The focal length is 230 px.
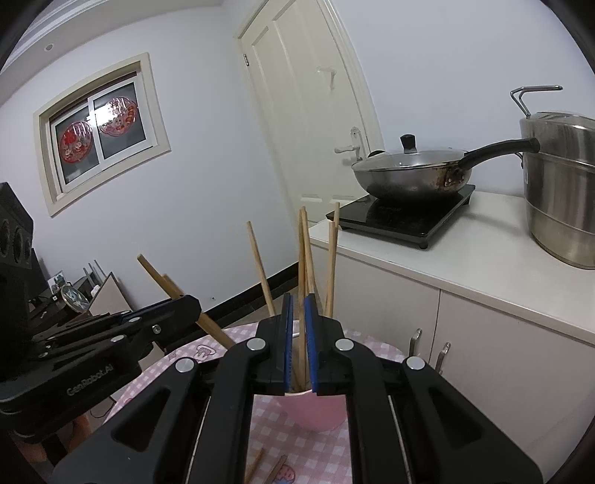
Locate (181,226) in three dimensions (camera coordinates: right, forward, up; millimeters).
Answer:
(-759, 1392, 110)

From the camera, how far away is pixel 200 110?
1279mm

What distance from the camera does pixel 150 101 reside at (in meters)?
1.094

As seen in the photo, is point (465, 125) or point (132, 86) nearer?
point (465, 125)

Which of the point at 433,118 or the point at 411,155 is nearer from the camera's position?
the point at 411,155

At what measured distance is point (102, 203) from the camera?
3.556 ft

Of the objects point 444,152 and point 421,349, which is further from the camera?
point 444,152

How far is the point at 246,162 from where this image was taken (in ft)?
4.984

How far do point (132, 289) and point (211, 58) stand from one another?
1746mm

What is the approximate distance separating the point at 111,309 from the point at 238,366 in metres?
1.324

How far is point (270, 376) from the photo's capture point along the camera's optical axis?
66 millimetres

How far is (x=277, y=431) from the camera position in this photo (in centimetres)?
21.3

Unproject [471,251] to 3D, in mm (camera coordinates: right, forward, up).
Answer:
(307, 316, -15)

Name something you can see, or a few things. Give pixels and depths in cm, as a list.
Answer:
- pink cup (316, 411): 18.0 cm

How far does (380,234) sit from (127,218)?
147.9 centimetres

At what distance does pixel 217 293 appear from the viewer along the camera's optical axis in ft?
5.281

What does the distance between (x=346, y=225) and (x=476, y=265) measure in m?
0.301

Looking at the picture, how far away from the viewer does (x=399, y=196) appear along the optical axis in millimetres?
445
